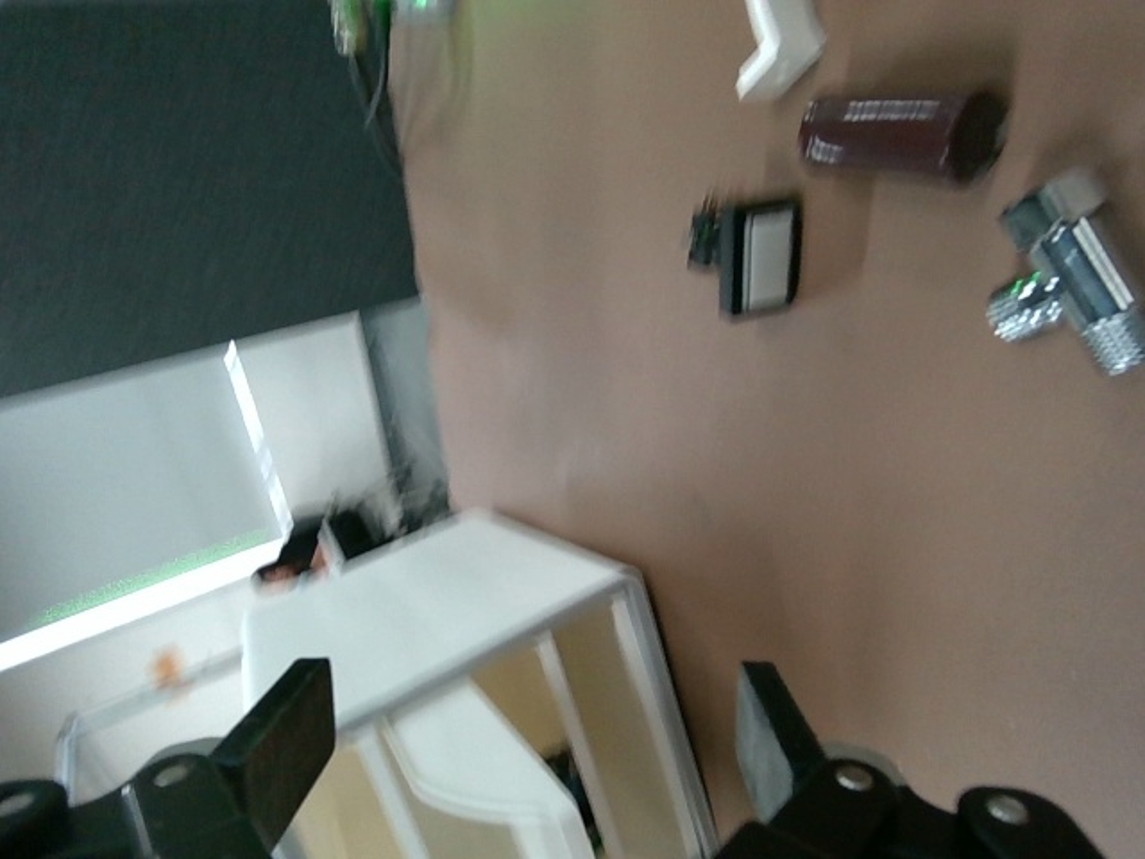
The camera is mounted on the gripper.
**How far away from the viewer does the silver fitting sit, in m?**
0.202

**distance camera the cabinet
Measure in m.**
0.562

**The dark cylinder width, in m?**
0.024

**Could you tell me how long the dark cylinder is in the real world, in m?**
0.064

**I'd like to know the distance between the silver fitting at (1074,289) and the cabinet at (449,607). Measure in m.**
0.474

